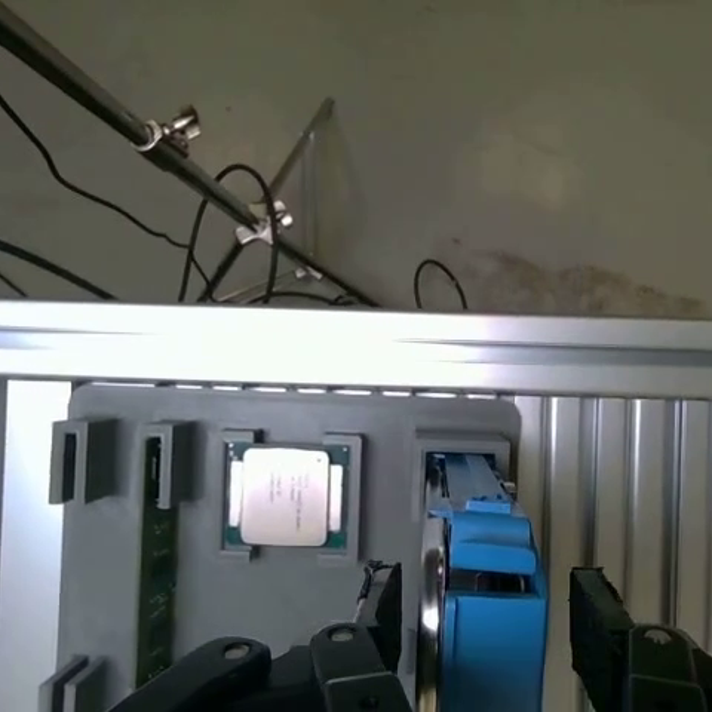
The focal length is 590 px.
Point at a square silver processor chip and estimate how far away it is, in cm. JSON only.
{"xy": [285, 490], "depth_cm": 25.0}
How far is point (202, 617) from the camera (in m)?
0.263
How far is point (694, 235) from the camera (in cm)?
112.7
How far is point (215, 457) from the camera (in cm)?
26.3
